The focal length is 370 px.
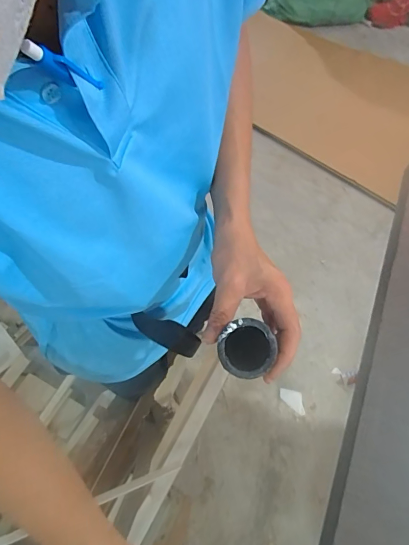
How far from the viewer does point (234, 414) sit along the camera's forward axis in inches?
52.60

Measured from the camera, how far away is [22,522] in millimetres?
350

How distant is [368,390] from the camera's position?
43.1cm

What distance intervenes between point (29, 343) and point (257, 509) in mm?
882

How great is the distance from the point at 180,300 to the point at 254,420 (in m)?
0.94

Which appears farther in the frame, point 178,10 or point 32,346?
point 32,346

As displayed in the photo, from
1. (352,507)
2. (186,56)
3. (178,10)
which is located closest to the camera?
(178,10)

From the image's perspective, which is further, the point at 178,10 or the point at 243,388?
the point at 243,388

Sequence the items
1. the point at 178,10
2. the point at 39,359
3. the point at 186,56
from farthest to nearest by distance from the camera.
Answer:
the point at 39,359
the point at 186,56
the point at 178,10

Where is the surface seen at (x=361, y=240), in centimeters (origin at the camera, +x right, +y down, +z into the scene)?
(71.4, -14.6, 168.9)

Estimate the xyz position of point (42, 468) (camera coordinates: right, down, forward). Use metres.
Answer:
(-0.166, 0.201, 0.380)

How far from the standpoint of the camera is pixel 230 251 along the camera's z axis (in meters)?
0.39

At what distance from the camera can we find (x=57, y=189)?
263 mm

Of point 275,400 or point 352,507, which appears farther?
point 275,400

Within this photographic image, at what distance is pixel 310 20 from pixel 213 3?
2.38m

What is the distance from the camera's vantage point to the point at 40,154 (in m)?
0.24

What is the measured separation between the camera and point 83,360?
0.52 metres

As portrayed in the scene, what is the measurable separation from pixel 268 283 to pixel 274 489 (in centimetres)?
110.7

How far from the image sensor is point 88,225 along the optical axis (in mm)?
297

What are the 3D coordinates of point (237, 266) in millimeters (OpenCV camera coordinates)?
(34, -6, 375)

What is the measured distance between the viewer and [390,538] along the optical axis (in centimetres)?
36.3

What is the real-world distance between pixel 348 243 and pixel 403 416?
1.34 metres

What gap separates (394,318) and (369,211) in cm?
146.7
